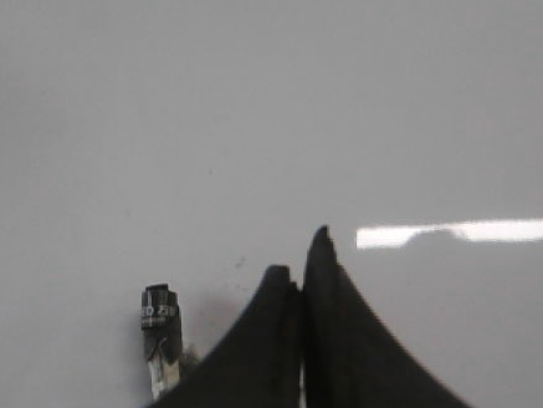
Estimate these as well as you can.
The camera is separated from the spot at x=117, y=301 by 0.38 m.
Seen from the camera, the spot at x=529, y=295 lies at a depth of 0.36 m.
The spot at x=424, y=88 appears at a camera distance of 0.38 m.
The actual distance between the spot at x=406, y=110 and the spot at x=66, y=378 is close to 0.26 m.
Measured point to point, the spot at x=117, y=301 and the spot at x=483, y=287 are 0.22 m apart.
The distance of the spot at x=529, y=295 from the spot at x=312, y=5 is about 0.23 m.
